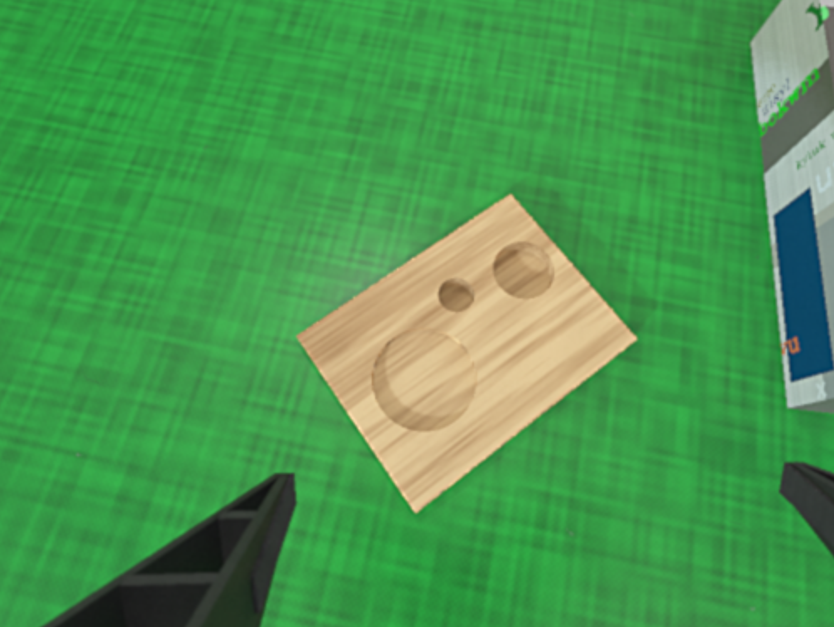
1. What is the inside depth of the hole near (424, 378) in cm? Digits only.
0.4
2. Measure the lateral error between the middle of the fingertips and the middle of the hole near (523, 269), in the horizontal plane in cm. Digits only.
8.0
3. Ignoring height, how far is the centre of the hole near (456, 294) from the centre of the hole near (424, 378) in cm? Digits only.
3.4
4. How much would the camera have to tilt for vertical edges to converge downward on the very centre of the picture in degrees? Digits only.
17
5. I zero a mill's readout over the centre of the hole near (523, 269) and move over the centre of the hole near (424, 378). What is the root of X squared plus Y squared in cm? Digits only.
5.7
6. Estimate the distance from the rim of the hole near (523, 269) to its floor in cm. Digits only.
0.8
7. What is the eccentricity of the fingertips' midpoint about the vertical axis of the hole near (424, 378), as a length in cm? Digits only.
4.3
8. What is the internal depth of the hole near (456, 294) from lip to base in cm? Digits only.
0.9
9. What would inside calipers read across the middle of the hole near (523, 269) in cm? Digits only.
2.4
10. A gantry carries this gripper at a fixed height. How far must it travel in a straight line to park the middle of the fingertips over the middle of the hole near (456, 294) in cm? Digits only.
6.9
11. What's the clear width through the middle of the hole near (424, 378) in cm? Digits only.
3.8
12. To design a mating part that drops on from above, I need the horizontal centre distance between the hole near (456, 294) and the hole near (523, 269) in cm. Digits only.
2.8
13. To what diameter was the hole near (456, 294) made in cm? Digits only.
1.4
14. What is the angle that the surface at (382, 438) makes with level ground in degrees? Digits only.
0
